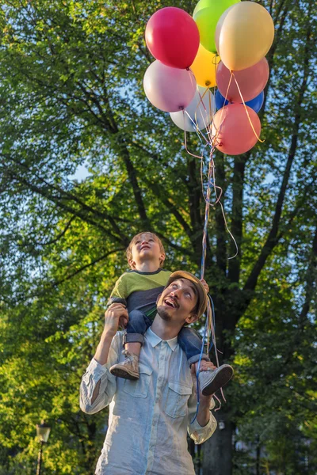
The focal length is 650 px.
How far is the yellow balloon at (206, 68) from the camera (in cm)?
545.3
